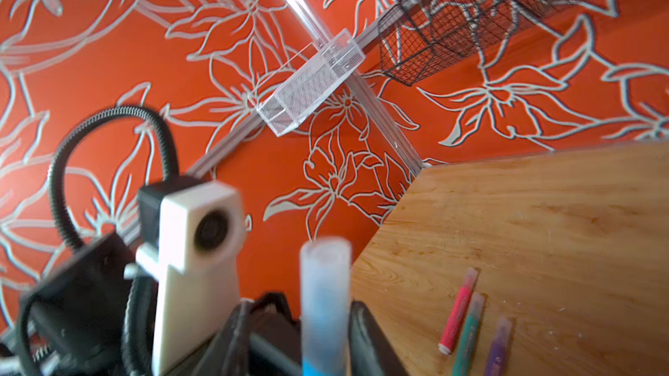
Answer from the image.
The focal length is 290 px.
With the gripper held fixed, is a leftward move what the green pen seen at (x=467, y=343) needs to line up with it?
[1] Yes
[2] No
1

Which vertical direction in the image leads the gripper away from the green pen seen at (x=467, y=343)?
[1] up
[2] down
1

